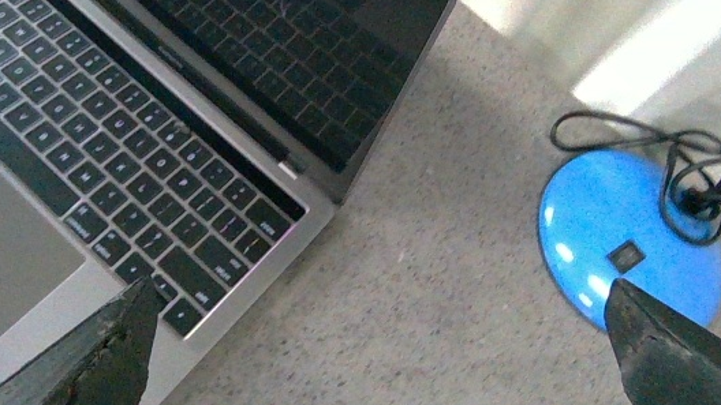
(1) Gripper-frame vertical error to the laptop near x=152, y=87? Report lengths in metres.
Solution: 0.063 down
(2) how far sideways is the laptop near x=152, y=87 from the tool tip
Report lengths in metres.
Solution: 0.124 to the left
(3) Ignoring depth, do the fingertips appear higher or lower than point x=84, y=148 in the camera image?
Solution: lower
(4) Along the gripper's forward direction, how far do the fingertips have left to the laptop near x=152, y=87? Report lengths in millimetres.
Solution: 262
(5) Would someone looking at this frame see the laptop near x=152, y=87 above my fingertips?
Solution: yes
